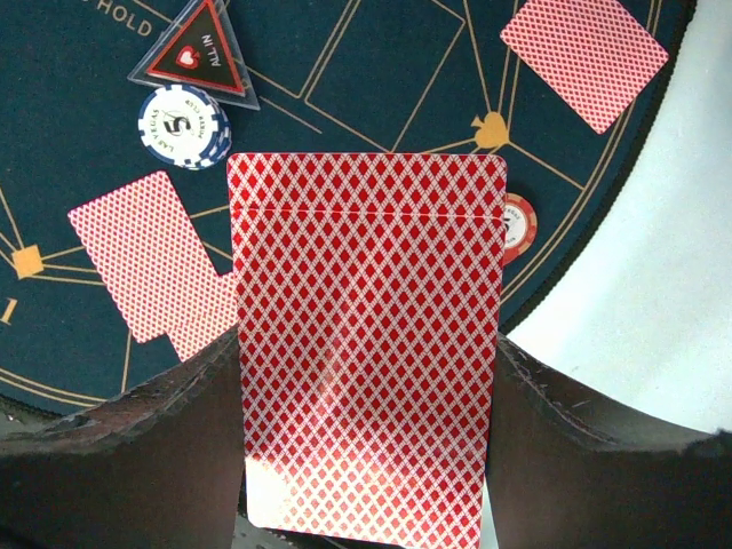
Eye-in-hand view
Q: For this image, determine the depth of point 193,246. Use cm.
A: Maybe 30 cm.
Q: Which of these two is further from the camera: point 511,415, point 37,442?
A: Point 511,415 is further.
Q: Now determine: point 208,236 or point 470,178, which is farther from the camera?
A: My answer is point 208,236.
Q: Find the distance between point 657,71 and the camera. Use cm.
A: Looks like 30 cm.
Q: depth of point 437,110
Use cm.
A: Depth: 29 cm.
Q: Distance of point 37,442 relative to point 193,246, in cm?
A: Close to 24 cm.
